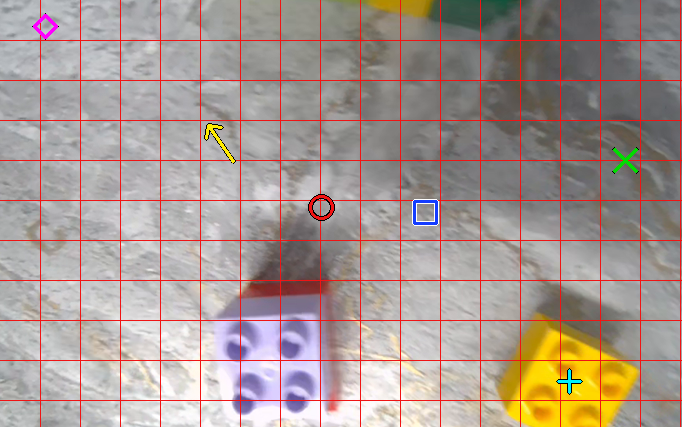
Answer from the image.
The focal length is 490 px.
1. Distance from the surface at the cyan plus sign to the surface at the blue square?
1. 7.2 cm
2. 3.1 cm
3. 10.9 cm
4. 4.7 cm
1
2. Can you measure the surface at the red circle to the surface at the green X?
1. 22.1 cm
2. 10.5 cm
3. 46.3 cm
2
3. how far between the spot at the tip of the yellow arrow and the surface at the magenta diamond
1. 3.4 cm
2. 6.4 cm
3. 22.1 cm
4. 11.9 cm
2
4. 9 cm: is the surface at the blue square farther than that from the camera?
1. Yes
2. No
1
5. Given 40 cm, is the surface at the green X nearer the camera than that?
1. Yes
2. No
1
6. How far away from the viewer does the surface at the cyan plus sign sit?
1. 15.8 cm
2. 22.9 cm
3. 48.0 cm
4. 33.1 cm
1
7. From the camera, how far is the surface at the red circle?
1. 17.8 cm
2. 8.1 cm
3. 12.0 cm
1
